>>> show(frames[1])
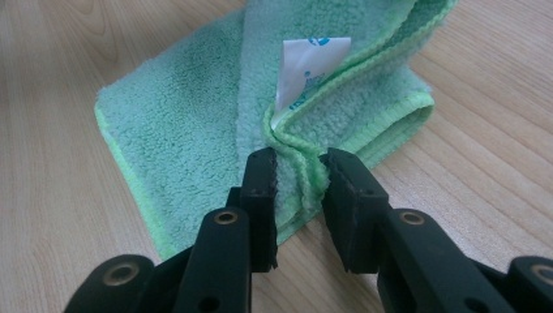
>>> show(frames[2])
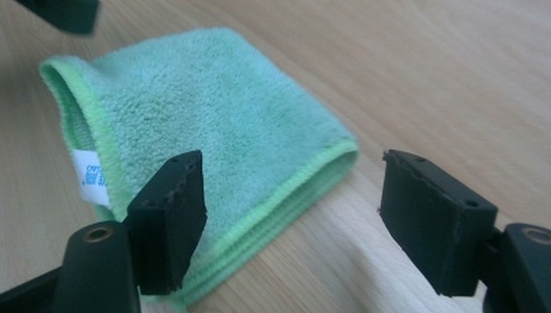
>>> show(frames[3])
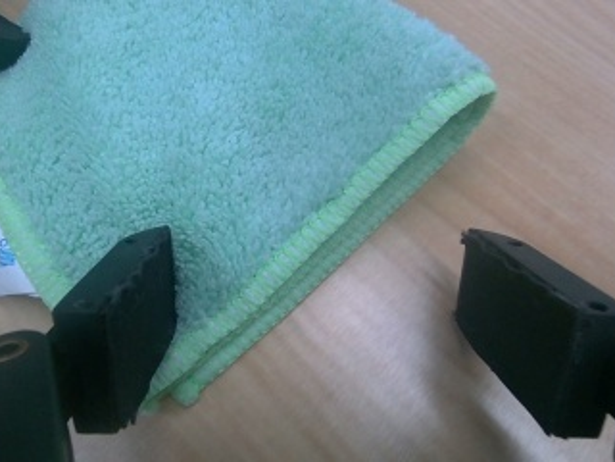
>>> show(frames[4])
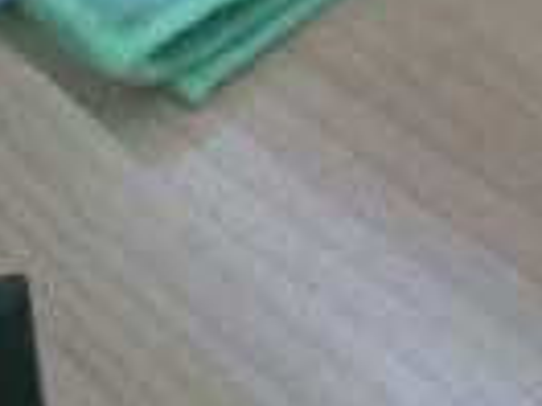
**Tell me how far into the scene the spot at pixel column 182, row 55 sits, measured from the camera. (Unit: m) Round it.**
Roughly 0.19 metres.

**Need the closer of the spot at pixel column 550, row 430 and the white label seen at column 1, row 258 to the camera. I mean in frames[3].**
The spot at pixel column 550, row 430.

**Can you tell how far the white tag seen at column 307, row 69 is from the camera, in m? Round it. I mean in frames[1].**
Roughly 0.09 metres.

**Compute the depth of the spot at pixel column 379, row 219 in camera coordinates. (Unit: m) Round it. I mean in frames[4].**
Roughly 0.17 metres.

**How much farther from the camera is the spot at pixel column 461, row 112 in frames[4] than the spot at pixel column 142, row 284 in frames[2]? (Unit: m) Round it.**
0.11 metres.

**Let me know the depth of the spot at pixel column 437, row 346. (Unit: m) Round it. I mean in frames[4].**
Roughly 0.16 metres.

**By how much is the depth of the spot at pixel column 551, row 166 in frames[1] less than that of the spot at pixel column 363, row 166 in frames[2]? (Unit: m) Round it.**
0.06 metres.

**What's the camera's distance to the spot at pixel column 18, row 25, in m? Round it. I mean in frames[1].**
Roughly 0.25 metres.

